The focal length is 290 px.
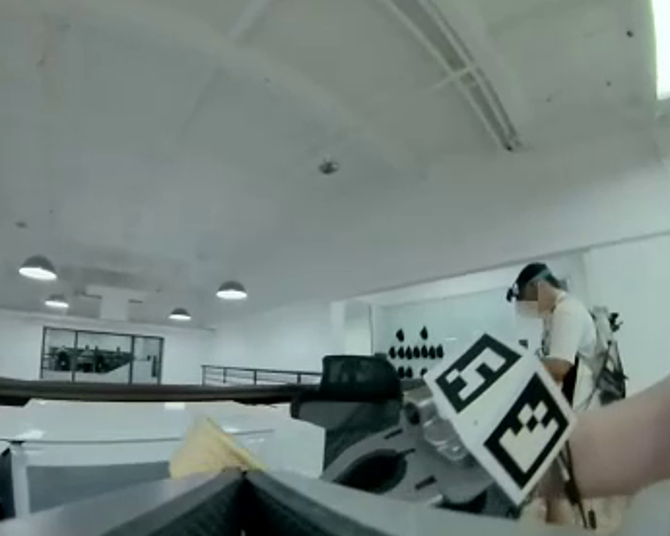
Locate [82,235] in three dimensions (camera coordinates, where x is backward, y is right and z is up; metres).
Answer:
(-3.826, -4.170, 0.744)

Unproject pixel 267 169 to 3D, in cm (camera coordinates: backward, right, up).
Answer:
(-371.3, -82.3, 128.4)

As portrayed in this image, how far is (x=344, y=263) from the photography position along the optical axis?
4.580 m

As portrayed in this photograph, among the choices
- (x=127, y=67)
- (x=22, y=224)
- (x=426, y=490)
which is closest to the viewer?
(x=426, y=490)

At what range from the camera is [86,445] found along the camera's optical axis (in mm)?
194

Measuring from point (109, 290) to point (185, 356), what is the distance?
83.29 inches

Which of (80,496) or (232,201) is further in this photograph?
(232,201)

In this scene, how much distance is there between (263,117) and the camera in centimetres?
294.6

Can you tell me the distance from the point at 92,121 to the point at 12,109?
33.00 inches

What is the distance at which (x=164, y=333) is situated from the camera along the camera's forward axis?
206.20 inches

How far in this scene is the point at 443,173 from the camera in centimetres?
385.0

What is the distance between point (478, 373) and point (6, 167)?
455.8cm

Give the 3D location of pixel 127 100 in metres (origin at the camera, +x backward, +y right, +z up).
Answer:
(-2.265, -1.861, 1.756)

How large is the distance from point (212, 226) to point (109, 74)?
9.452 ft

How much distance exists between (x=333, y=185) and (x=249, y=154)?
127.3cm

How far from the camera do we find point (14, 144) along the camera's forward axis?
1.954 m

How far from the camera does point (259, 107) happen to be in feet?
9.229

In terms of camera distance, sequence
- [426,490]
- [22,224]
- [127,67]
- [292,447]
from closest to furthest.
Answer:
[426,490] < [292,447] < [127,67] < [22,224]

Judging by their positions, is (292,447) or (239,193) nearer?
(292,447)

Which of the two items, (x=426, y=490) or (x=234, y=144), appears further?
(x=234, y=144)

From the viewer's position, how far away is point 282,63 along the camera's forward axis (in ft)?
7.850

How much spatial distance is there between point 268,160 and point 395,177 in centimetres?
171.2

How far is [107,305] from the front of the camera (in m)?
4.604
